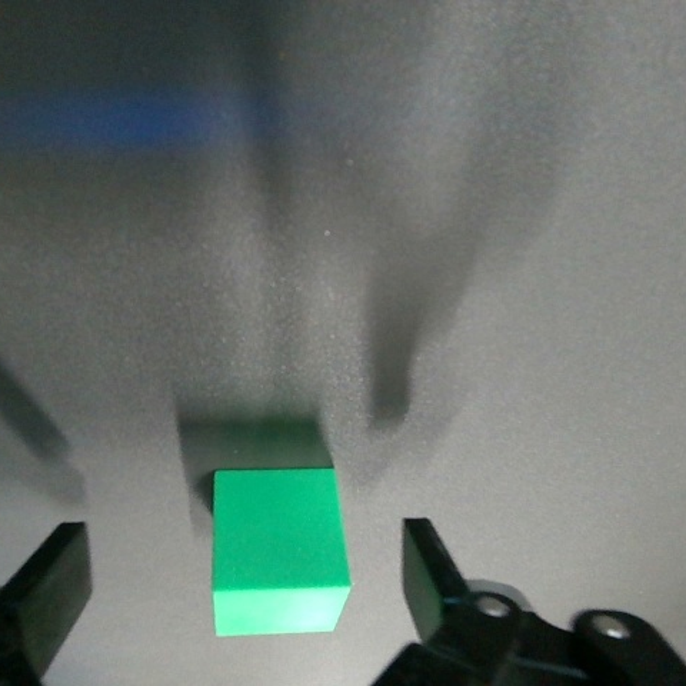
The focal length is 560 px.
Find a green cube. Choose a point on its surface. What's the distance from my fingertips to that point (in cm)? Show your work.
Where the fingertips would meet: at (248, 558), depth ≈ 16.4 cm
Green cube: at (280, 560), depth ≈ 14.1 cm
Ahead = object depth − fingertip depth = 14.1 − 16.4 = -2.3 cm
Right of the fingertips ≈ 1.0 cm
Down from the fingertips ≈ -0.8 cm
Distance = √(ahead² + right² + down²) = √((-2.3)² + 1.0² + (-0.8)²) = 2.6 cm
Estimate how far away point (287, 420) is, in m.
0.144
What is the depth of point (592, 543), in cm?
21.2
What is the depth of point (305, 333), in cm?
12.1
